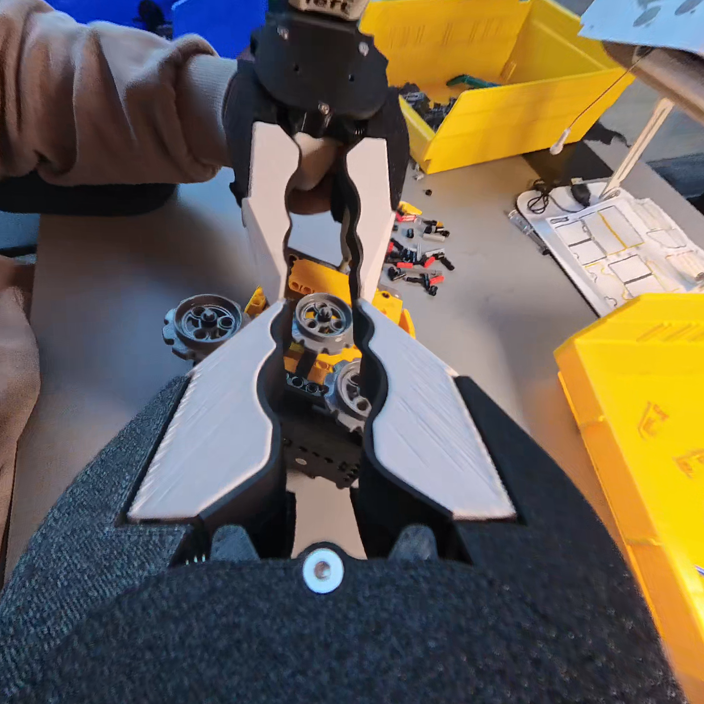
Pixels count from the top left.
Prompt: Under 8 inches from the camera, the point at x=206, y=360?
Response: Yes

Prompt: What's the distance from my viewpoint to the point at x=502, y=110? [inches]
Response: I'd say 15.7 inches.

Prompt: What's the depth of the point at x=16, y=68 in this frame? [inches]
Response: The point at x=16, y=68 sits about 9.6 inches away.

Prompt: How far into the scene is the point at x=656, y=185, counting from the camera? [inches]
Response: Roughly 19.9 inches from the viewpoint.

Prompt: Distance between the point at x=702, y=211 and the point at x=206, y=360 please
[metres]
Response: roughly 2.316 metres

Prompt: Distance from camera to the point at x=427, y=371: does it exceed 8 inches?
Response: No

